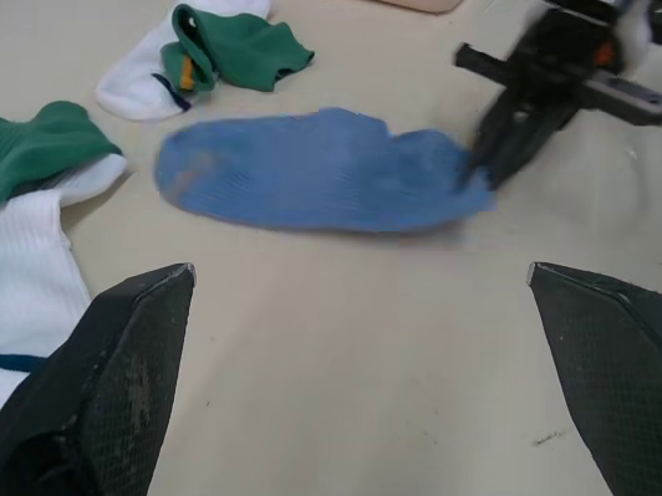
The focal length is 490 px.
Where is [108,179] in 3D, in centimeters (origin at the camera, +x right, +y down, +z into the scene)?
(-12.5, -3.9, 27.1)

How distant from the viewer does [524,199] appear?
0.931 ft

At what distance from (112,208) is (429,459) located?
20.5cm

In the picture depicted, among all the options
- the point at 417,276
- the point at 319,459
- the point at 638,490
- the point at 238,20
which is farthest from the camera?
the point at 238,20

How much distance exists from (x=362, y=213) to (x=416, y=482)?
13.4 cm

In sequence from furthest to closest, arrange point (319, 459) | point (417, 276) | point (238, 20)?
1. point (238, 20)
2. point (417, 276)
3. point (319, 459)

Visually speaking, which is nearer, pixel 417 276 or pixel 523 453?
pixel 523 453

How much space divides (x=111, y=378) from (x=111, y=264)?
0.197 metres

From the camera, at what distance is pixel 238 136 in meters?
0.304

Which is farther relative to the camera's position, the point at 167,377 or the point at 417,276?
the point at 417,276

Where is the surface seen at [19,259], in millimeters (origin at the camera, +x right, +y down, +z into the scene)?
(-148, 5, 227)

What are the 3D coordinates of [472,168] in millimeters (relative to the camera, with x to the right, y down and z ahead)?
(79, -45, 274)

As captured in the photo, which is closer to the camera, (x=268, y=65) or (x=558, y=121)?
(x=558, y=121)

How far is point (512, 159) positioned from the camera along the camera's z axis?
268 mm

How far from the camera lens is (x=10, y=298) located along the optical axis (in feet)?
0.707

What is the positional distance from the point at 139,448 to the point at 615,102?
0.259m

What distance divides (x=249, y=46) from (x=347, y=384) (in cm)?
28.5

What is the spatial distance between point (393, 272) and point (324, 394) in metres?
0.073

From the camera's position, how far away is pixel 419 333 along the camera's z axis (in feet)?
0.729

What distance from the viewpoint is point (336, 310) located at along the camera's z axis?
229 mm

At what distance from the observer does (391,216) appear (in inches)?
10.23

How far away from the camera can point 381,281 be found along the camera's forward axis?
24.1cm

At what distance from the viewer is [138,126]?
12.64 inches
